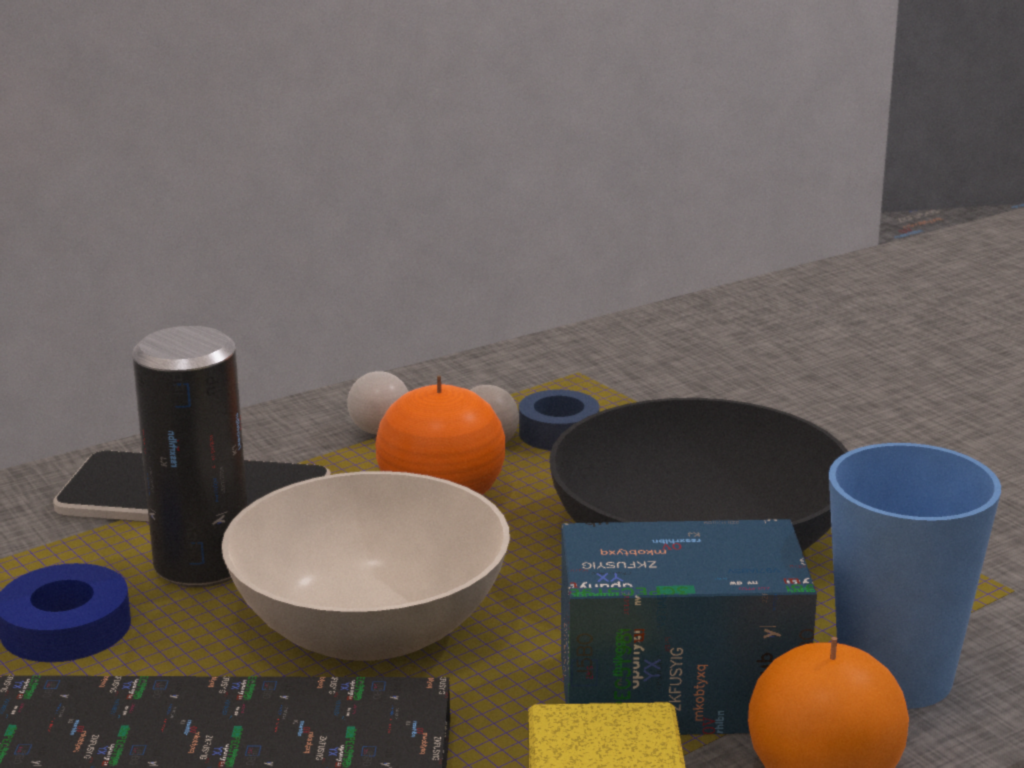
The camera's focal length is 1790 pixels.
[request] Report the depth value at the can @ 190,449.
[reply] 36.5 inches
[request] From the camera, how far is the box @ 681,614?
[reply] 32.0 inches
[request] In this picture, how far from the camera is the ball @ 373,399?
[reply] 43.8 inches
